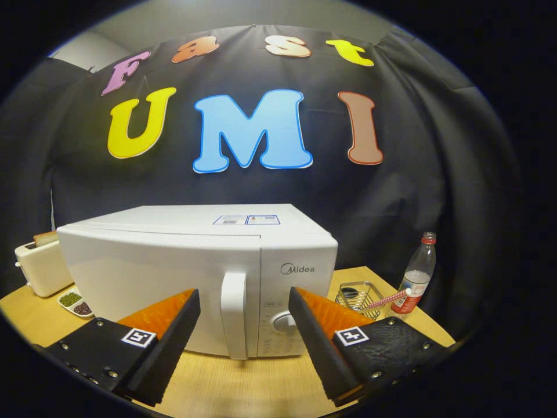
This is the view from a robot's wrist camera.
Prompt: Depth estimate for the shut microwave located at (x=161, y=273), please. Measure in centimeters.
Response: Relative to the camera, the shut microwave located at (x=161, y=273) sits at a depth of 14.5 centimeters.

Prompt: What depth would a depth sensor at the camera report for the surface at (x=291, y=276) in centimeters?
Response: The depth of the surface at (x=291, y=276) is 15.4 centimeters.

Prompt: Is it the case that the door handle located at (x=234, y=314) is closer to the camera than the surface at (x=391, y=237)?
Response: yes

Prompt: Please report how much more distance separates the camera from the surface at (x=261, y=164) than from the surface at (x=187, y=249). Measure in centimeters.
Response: The distance from the camera to the surface at (x=261, y=164) minus the distance to the surface at (x=187, y=249) comes out to 38.0 centimeters.

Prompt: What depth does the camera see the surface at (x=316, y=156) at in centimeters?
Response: The photo places the surface at (x=316, y=156) at a depth of 52.6 centimeters.

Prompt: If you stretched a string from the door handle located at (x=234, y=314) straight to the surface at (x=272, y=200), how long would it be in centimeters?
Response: A straight line from the door handle located at (x=234, y=314) to the surface at (x=272, y=200) would be 41.9 centimeters long.

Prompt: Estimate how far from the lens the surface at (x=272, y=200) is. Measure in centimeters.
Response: In this image, the depth of the surface at (x=272, y=200) is roughly 53.6 centimeters.

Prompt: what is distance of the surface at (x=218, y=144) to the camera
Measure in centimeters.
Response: Looking through the camera, the surface at (x=218, y=144) is about 51.2 centimeters away.

